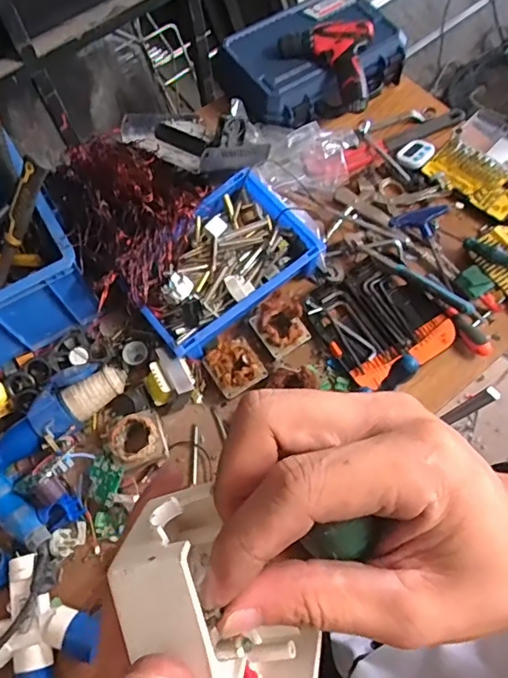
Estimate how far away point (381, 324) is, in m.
0.893
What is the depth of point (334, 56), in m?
0.979
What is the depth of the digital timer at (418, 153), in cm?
105.1
